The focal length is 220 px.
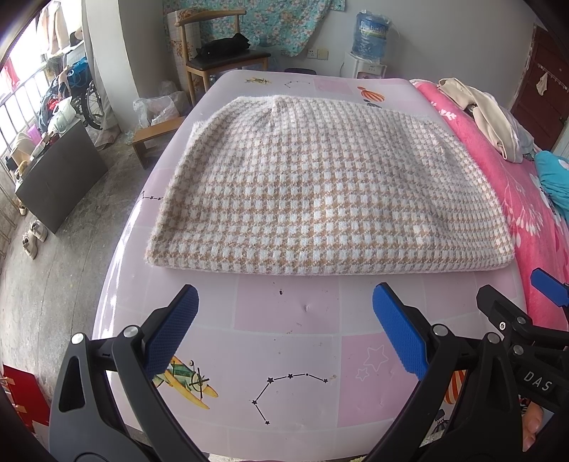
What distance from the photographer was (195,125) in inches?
11.43

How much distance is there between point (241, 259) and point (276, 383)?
0.12 metres

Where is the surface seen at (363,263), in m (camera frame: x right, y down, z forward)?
(0.068, 0.032, 0.183)

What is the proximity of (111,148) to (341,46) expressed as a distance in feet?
6.20

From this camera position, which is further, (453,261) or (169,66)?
(169,66)

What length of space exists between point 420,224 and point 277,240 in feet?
0.48

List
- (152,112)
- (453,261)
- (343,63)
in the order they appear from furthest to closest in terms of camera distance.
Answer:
(343,63)
(152,112)
(453,261)

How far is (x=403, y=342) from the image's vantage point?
0.07 meters

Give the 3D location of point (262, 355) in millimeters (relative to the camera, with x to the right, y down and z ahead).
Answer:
(-20, 113, 166)

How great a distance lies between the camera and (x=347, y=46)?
1.24 meters

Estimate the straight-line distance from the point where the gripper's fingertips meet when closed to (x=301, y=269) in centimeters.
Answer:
5.8

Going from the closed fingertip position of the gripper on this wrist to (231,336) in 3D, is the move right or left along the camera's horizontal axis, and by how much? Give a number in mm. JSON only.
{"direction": "left", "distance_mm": 49}

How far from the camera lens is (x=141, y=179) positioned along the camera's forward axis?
92.3 cm

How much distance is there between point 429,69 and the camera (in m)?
1.25

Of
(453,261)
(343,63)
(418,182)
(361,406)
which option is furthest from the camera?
(343,63)

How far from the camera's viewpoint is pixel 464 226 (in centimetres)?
20.9

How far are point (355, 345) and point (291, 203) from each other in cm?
14.9

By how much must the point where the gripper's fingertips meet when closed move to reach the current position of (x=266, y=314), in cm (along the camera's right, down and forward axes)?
(-1.8, 4.4, 5.5)

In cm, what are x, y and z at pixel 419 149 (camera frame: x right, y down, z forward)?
(18.6, -10.8, 25.1)

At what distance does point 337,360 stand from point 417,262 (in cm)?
12.0

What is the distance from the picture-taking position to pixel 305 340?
174mm

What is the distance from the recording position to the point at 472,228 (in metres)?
0.21

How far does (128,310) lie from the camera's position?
0.574 ft

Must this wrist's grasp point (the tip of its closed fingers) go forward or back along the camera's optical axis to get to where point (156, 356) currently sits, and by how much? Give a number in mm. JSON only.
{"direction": "back", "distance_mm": 70}

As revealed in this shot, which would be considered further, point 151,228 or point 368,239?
point 151,228

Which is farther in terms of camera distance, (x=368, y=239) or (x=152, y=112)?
(x=152, y=112)

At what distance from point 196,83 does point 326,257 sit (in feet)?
4.87
